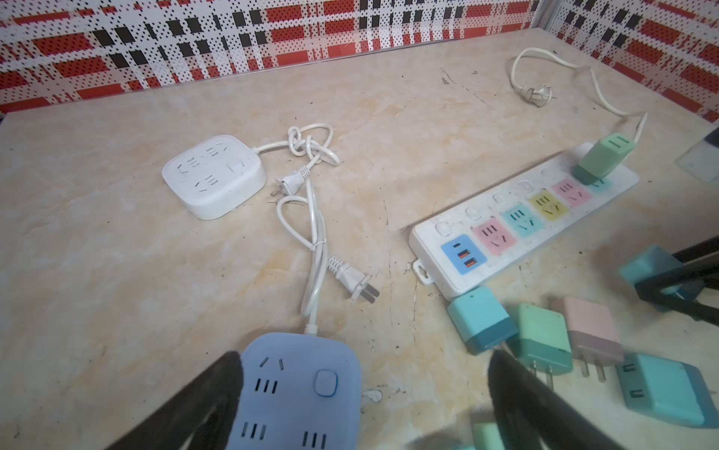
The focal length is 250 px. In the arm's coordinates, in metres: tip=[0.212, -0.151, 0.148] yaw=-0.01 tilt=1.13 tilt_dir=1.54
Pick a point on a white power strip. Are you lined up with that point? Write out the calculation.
White power strip: at (465, 244)
Going straight down, the gripper lands at: (360, 397)
Error right in the image ≈ 0.108 m
Error up in the image ≈ 0.121 m
Image right, in the arm's axes = (cos(yaw), sin(yaw)) = (cos(-0.01), sin(-0.01)) = (1.000, -0.010)
Image up, in the arm's axes = (-sin(yaw), cos(yaw)) = (0.010, 1.000)
Move = error right * image right + error up * image up = 0.108 * (1.000, -0.010) + 0.121 * (0.010, 1.000) = (0.109, 0.120) m
New position = tip + move = (0.212, -0.151) + (0.109, 0.120) = (0.321, -0.031) m
Length of the move = sqrt(0.109^2 + 0.120^2) = 0.162 m
Lined up (within 0.02 m)? 0.162 >= 0.02, so no
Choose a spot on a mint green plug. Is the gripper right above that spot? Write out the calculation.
Mint green plug: at (612, 149)
Going straight down, the gripper lands at: (360, 397)
Error right in the image ≈ 0.273 m
Error up in the image ≈ 0.205 m
Image right, in the arm's axes = (cos(yaw), sin(yaw)) = (cos(-0.01), sin(-0.01)) = (1.000, -0.010)
Image up, in the arm's axes = (-sin(yaw), cos(yaw)) = (0.010, 1.000)
Move = error right * image right + error up * image up = 0.273 * (1.000, -0.010) + 0.205 * (0.010, 1.000) = (0.275, 0.202) m
New position = tip + move = (0.212, -0.151) + (0.275, 0.202) = (0.487, 0.051) m
Length of the move = sqrt(0.275^2 + 0.202^2) = 0.341 m
Lined up (within 0.02 m)? 0.341 >= 0.02, so no
